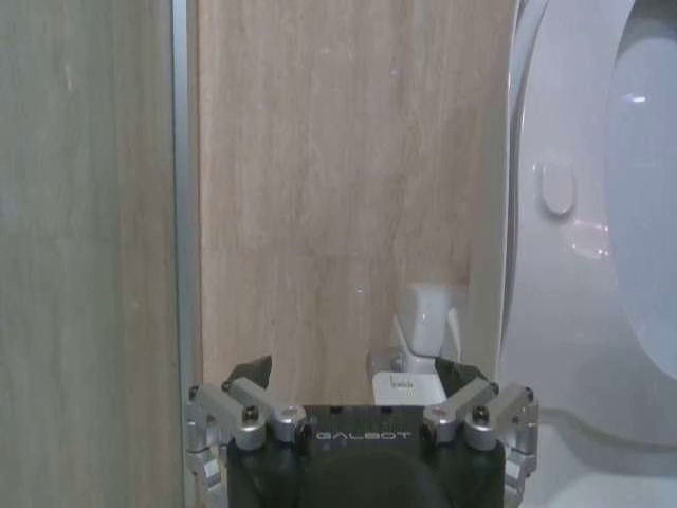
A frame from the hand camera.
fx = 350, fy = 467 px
1. Which would the camera see as farther away: the point at (579, 481) or the point at (78, 22)?
The point at (78, 22).
2. Which would the camera see as farther away: the point at (636, 488) or the point at (178, 87)?
The point at (178, 87).
3. Which would the camera see as farther away: the point at (303, 160) or the point at (507, 123)?
The point at (303, 160).
4. How much distance separates the camera from the point at (493, 139)? Use inches.
Around 12.6 inches.
5. The point at (507, 123) to the point at (579, 481), how far? Use inches.
Around 11.7 inches.
